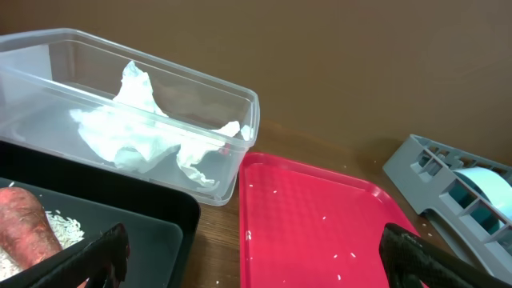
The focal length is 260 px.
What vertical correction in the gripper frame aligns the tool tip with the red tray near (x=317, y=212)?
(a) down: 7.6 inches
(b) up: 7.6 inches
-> a
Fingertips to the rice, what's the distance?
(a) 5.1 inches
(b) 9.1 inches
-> b
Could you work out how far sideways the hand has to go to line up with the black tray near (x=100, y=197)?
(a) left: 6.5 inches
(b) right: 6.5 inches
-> a
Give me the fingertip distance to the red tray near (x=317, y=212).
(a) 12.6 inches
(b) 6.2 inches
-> a
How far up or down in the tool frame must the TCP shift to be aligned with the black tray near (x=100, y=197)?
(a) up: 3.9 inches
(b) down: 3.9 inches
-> b
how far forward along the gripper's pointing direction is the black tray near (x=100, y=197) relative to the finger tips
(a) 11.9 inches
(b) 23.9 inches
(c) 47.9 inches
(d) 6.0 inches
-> d
